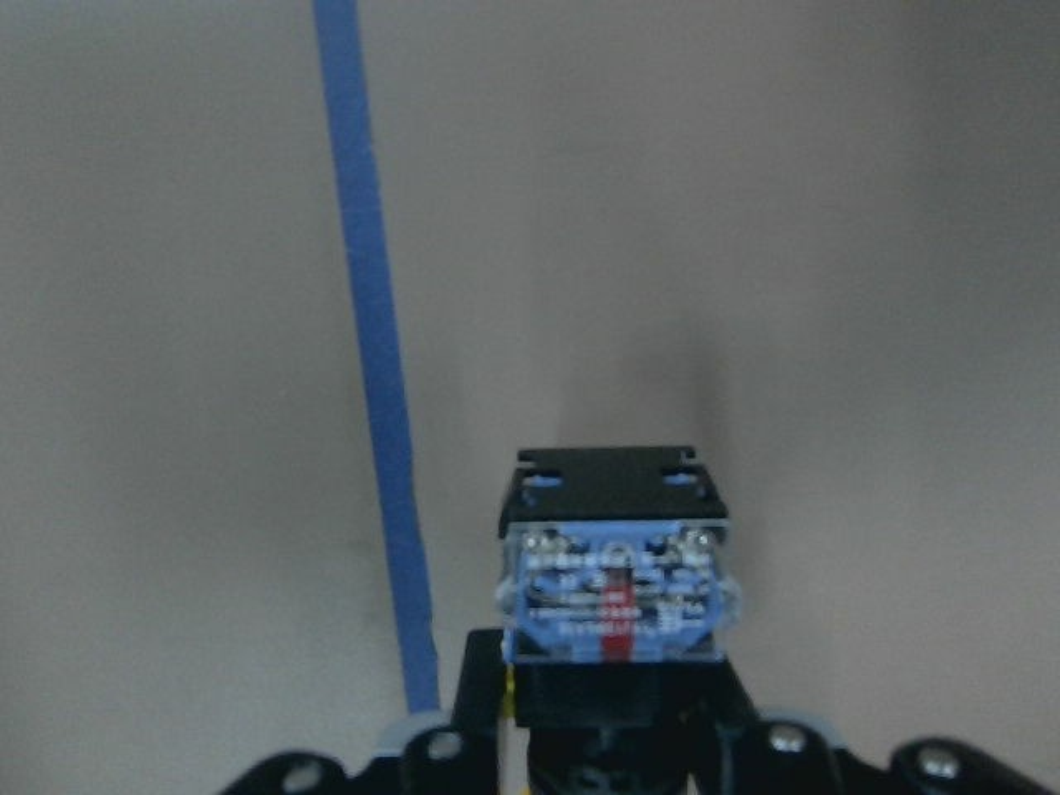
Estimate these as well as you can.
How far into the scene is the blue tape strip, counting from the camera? Approx. 0.188 m.
